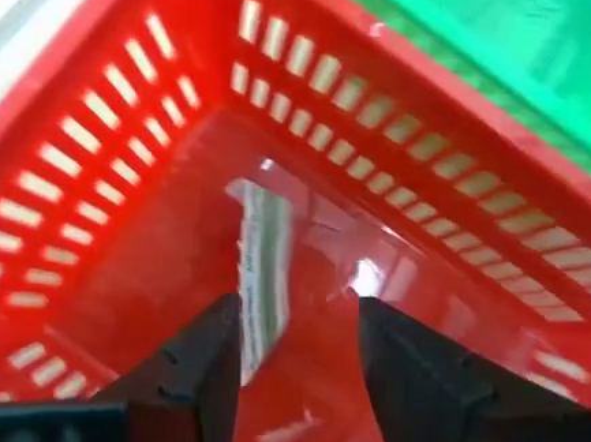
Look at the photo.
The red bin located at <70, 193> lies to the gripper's left.
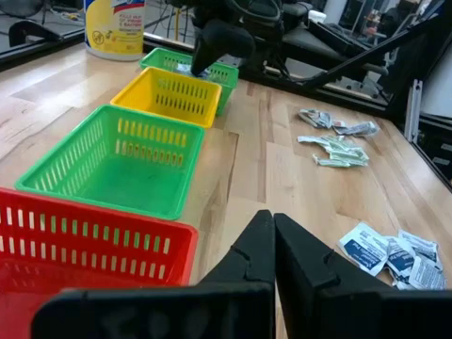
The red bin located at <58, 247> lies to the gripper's left.
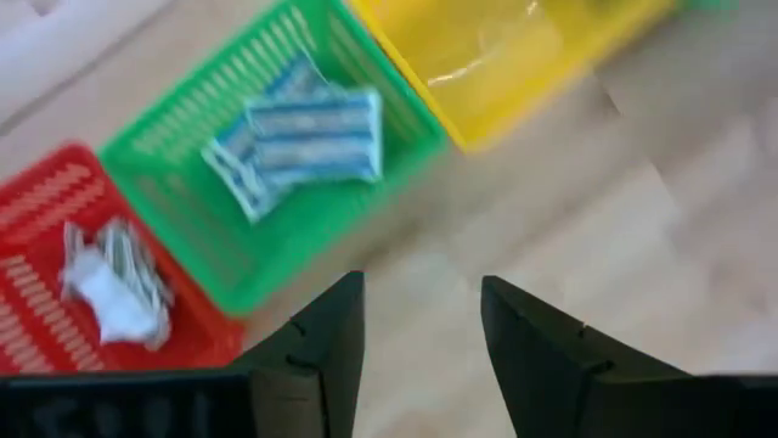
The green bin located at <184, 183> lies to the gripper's left.
